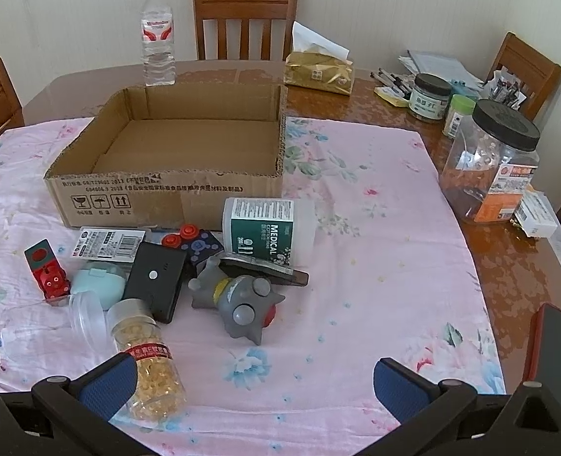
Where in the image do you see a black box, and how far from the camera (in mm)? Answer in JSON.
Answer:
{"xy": [158, 281], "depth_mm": 311}

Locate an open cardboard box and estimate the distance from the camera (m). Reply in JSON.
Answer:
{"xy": [170, 202], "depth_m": 0.354}

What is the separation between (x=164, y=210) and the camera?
14.19 inches

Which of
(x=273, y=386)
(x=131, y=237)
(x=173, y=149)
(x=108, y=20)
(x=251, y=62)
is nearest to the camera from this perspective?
(x=273, y=386)

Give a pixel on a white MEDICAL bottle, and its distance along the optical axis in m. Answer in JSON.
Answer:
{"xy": [269, 229], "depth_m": 0.322}

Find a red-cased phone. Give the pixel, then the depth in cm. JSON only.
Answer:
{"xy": [558, 364], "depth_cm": 27.9}

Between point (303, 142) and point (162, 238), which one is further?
point (303, 142)

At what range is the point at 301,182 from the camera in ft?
1.509

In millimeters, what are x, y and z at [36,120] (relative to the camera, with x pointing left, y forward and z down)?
(473, 589, -229)

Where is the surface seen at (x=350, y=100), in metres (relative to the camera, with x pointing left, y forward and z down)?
(-0.133, 0.663, -0.243)

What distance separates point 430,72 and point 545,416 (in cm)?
135.7

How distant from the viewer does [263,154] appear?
474 mm

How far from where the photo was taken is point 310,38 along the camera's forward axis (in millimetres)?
625

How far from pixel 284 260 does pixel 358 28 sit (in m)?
1.304

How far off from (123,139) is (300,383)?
41.6 centimetres

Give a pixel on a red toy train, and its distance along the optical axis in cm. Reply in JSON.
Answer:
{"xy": [47, 273], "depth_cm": 28.2}

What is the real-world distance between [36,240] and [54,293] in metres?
0.117

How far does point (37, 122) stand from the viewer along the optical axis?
0.583 m

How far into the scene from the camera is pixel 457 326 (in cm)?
32.1

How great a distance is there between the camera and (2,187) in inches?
16.80

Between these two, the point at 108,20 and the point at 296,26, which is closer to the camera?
the point at 296,26

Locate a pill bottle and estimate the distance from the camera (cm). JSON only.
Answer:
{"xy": [151, 360], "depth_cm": 23.7}

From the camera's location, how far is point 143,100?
20.41 inches
